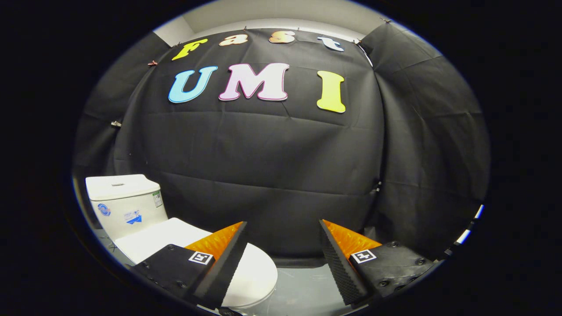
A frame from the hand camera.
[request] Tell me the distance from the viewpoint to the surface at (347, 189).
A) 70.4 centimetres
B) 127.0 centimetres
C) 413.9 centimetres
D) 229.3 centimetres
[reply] A
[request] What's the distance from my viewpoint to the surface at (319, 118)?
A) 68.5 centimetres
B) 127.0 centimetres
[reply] A
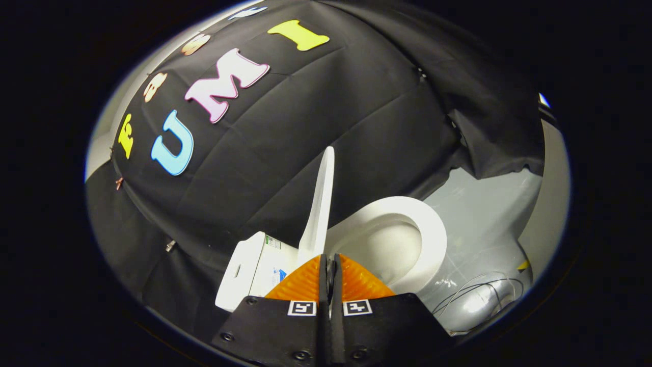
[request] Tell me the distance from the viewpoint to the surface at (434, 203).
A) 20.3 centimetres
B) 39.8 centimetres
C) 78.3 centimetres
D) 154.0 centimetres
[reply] C
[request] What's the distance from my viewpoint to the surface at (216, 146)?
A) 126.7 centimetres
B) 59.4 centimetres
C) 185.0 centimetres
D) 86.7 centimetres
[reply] B
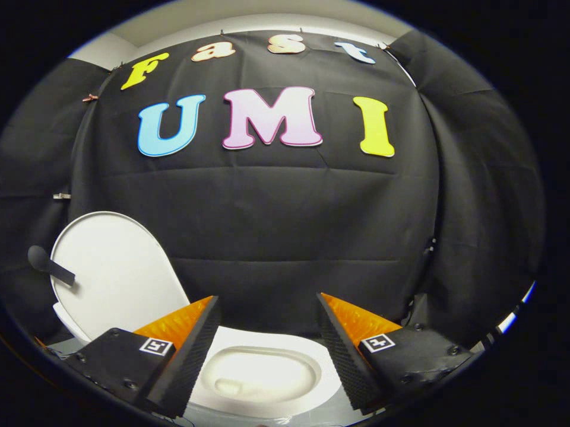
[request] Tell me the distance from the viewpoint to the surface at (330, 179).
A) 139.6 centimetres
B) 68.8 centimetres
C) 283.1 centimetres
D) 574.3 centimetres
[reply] B
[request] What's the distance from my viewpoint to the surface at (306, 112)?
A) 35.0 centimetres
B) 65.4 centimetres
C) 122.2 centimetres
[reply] B
